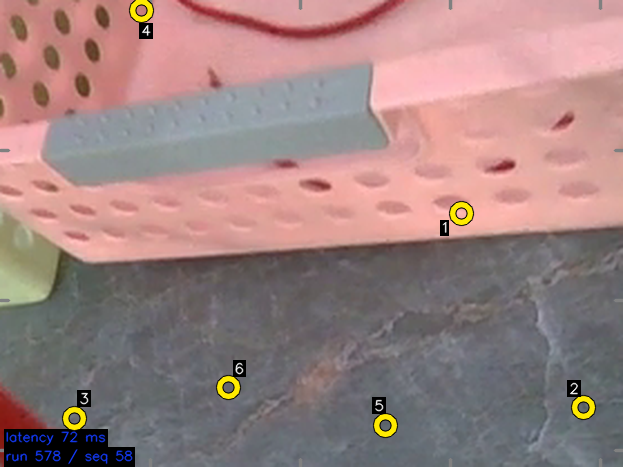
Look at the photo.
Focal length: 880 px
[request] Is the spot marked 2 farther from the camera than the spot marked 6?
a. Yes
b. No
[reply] b
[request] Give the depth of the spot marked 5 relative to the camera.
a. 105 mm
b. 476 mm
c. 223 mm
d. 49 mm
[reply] c
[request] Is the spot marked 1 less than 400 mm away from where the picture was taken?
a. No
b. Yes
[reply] b
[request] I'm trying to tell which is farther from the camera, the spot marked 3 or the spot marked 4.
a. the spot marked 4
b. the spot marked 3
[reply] a
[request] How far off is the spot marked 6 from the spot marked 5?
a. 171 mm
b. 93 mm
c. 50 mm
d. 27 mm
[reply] c
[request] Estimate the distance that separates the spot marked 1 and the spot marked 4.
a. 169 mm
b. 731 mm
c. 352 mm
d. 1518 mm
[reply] a
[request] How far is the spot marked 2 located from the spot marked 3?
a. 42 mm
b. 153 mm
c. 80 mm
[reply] b
